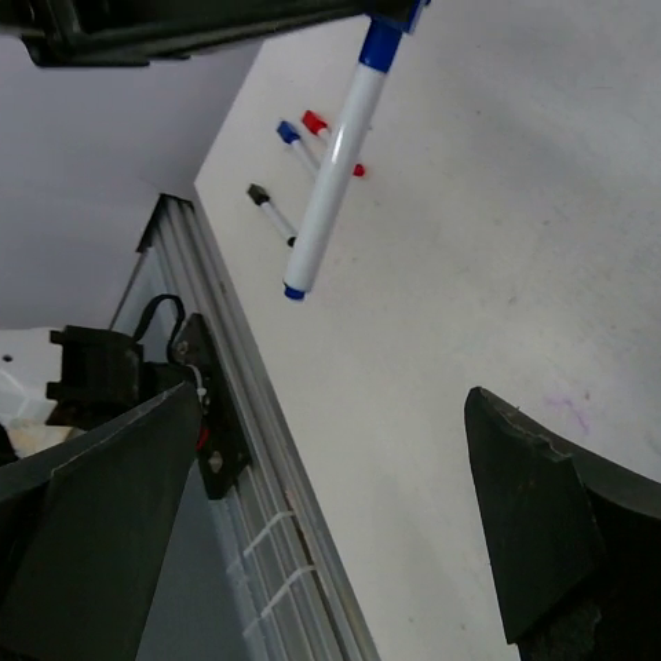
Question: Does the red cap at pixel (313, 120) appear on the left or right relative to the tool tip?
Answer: Left

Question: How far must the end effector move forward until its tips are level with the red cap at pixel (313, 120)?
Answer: 0.358m

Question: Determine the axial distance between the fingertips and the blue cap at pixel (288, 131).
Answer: 0.371m

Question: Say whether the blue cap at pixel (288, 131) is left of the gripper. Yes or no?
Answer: Yes

